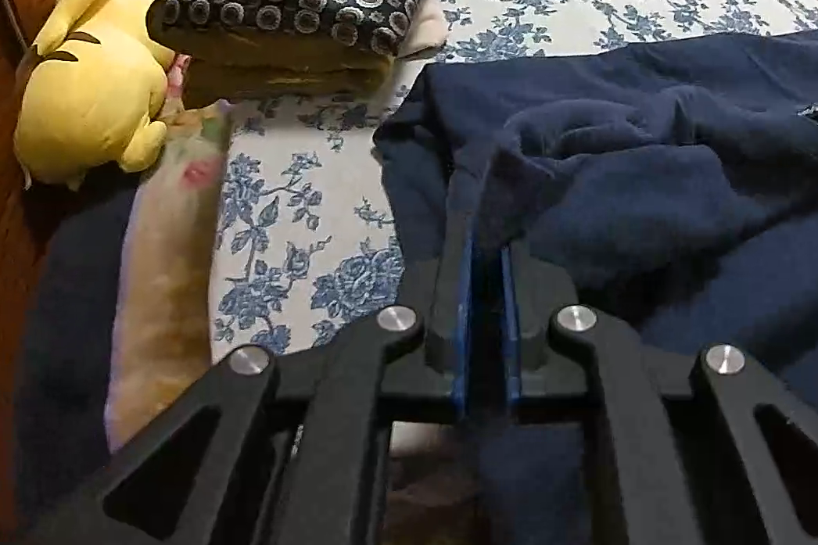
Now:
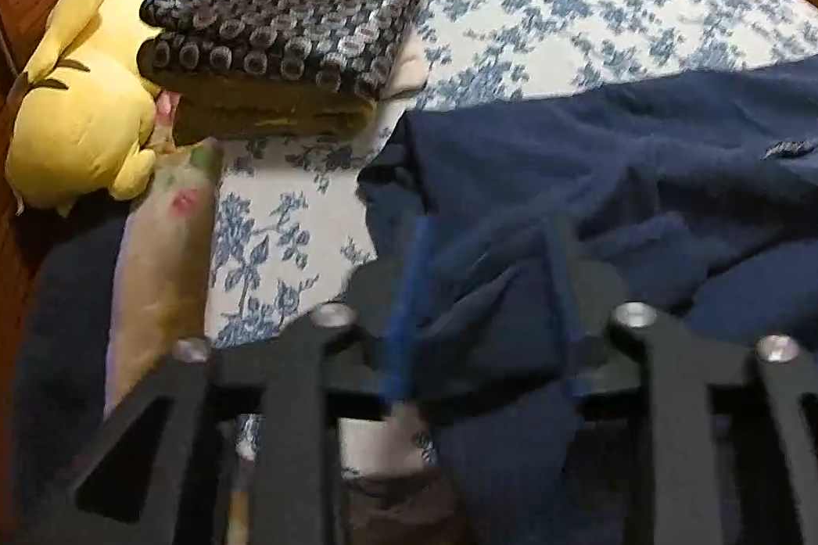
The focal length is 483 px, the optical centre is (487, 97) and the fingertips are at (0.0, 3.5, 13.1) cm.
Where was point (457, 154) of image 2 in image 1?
[478, 110]
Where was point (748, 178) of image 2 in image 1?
[779, 136]
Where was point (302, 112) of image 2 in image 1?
[316, 70]
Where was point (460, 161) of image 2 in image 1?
[481, 117]
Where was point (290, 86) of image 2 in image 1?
[304, 40]
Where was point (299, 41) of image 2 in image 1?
out of view
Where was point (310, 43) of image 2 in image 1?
out of view
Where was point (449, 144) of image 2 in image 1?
[470, 100]
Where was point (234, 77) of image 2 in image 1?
[246, 32]
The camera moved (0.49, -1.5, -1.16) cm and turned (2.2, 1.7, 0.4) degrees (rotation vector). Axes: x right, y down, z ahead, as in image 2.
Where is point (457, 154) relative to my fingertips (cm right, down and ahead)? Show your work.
Match in image 1: (478, 110)
Lens distortion: small
Corrected for the turn = (478, 110) rotated by (-2.2, -1.7, -0.4) degrees = (464, 129)
Parallax in y = 129 - 154 = -25 px
Pixels from centre = 129 - 97 = 32 px
Depth = (focal length * move down - pixels from centre * move ahead) / parallax = (483 * (-1.5) - 32 * (-1.16)) / (-25) = (-724.5 - (-37.12)) / (-25) = -687.38 / (-25) = 27.5 cm
Right of the camera = (x - centre x) * depth / focal length = (457 - 487) * 27.5 / 483 = -1.7 cm
Down from the camera = (y - centre y) * depth / focal length = (154 - 97) * 27.5 / 483 = 3.2 cm
From the fingertips = (right, down, depth) - fingertips = (-1.7, 3.2, 27.5) - (0.0, 3.5, 13.1) = (-1.7, -0.3, 14.4) cm
Is that point where the fingertips would close? no
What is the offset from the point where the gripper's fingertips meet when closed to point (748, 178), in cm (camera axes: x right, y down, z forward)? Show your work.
Match in image 1: (779, 136)
Lens distortion: too large to triangulate
Estimated depth ~ 24.1 cm
Right of the camera ~ 14.7 cm
Down from the camera ~ 4.6 cm
From the fingertips = (right, down, depth) - fingertips = (14.7, 4.6, 24.1) - (0.0, 3.5, 13.1) = (14.7, 1.1, 11.0) cm
Is that point where the fingertips would close? no
